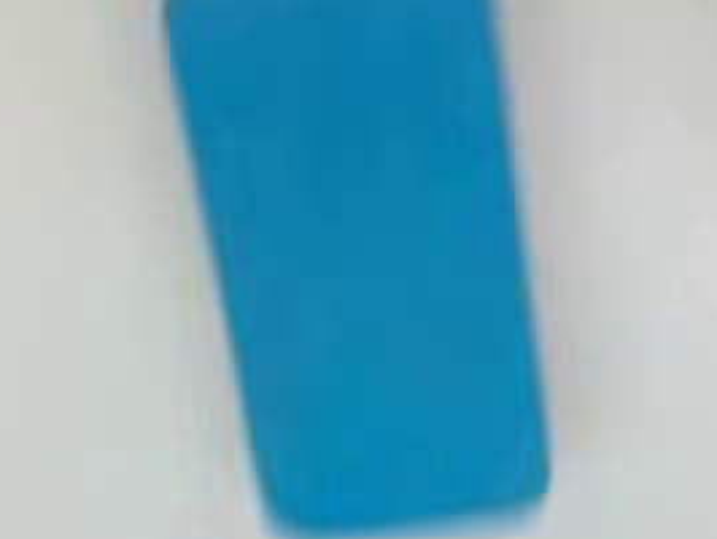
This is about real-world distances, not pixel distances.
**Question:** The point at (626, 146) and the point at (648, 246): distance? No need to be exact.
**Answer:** 18 mm

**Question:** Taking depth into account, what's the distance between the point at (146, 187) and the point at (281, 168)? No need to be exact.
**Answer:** 25 mm

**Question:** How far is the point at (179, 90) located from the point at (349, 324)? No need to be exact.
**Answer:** 47 mm

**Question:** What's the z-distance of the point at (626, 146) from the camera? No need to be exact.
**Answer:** 280 mm

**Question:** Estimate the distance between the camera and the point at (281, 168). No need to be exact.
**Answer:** 265 mm

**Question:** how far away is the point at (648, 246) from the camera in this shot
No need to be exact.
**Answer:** 286 mm

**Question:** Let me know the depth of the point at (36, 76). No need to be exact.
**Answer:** 267 mm

